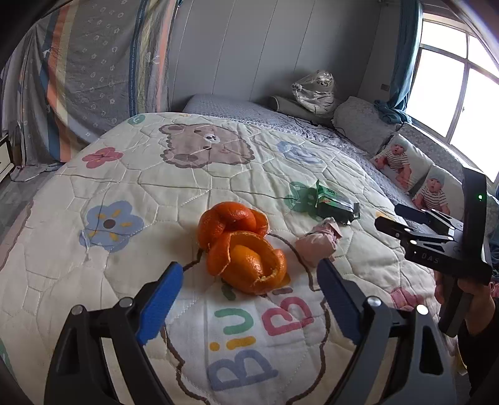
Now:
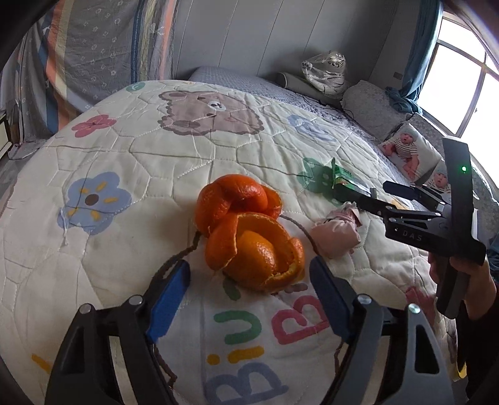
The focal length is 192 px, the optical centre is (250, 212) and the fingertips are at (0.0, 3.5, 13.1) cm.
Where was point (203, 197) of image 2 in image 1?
[203, 221]
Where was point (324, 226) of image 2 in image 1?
[305, 239]
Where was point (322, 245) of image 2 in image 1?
[305, 256]
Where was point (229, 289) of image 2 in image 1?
[227, 292]
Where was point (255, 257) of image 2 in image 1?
[244, 264]
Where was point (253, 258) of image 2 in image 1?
[243, 265]
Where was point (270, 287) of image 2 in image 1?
[258, 288]
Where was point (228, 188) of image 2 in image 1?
[223, 214]
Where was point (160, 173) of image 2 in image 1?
[166, 202]
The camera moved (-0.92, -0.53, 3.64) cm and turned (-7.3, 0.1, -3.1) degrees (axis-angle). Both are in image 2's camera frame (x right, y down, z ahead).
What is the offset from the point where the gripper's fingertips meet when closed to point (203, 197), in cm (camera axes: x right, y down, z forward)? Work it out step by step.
In image 1: (203, 221)
Lens distortion: small
Without the rotation = (203, 221) rotated by (7.3, -0.1, 3.1) degrees = (203, 194)
Disparity in y = 194 - 197 = -3 px, too small to triangulate
Depth by eye: about 13.4 cm
Right of the camera = (x - centre x) * depth / focal length = (203 - 250) * 13.4 / 192 = -3.3 cm
Down from the camera = (y - centre y) * depth / focal length = (197 - 212) * 13.4 / 192 = -1.0 cm
Offset = (right, down, depth) - fingertips = (-3.3, -1.0, 13.4) - (0.0, 3.5, 13.1) = (-3.3, -4.5, 0.3) cm
Between the fingers? no
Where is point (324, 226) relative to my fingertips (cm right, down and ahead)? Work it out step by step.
In image 1: (305, 239)
Lens distortion: too large to triangulate
Depth by eye: about 15.5 cm
Right of the camera: about 6.4 cm
Down from the camera: about 1.2 cm
Offset = (right, down, depth) - fingertips = (6.4, 1.2, 15.5) - (0.0, 3.5, 13.1) = (6.4, -2.3, 2.4) cm
Between the fingers? no
